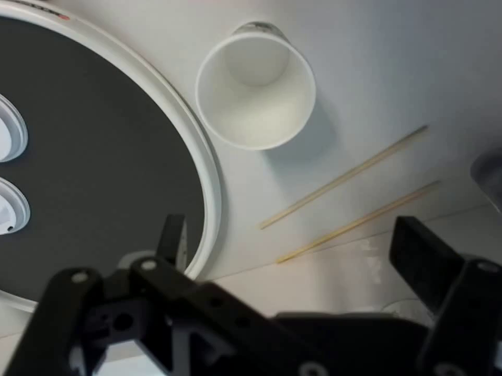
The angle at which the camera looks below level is 56°.
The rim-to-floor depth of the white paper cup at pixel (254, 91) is 4.1in.
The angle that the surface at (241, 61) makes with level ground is 8°.
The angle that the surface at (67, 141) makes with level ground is 1°.
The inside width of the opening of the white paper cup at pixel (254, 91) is 3.2in.
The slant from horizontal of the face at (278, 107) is 84°.
